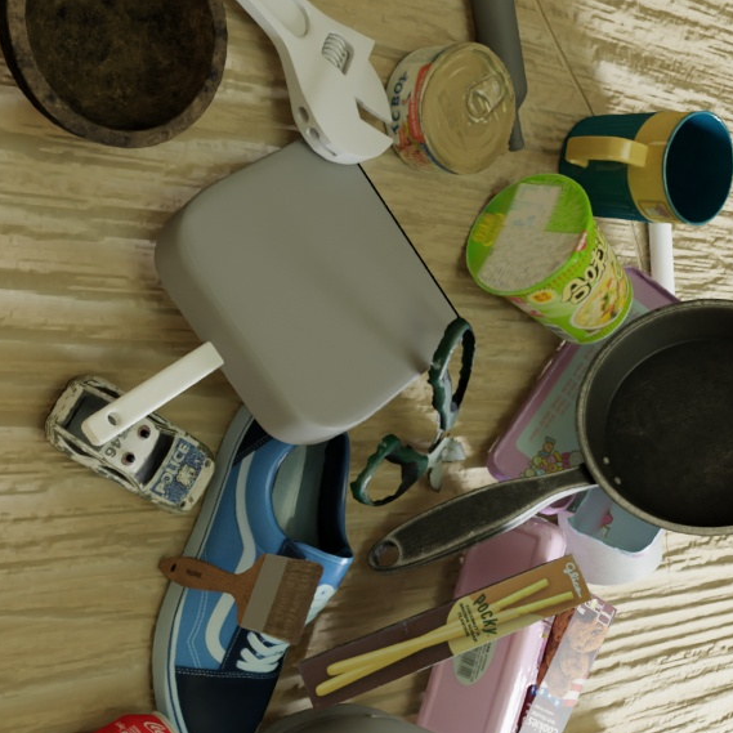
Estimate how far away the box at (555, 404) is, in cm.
91.7
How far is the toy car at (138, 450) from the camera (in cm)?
68.8
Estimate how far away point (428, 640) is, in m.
0.767
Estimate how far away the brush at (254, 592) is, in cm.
68.4
